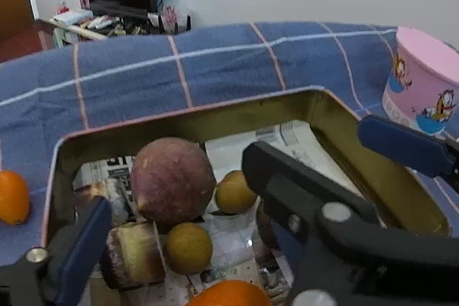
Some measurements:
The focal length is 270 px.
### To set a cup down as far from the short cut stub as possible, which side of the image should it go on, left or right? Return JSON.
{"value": "right"}

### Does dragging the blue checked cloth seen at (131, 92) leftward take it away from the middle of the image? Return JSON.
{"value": "yes"}

